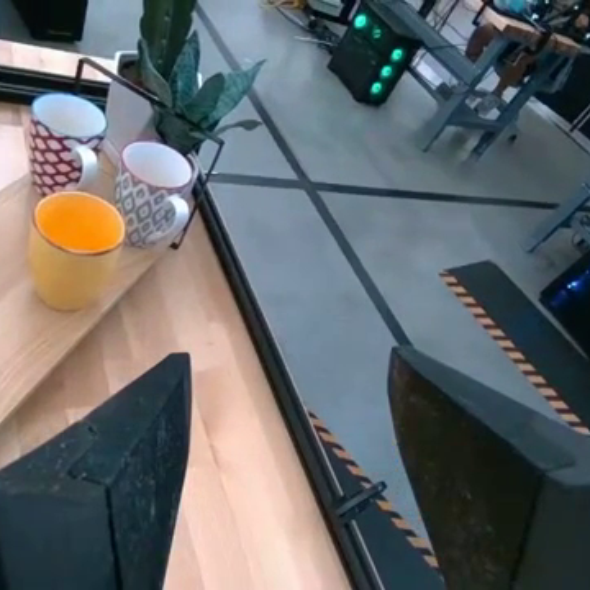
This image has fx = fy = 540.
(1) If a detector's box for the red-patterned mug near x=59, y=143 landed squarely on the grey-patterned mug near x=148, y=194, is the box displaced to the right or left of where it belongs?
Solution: Right.
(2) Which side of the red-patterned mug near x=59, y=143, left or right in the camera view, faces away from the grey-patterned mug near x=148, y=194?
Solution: Left.
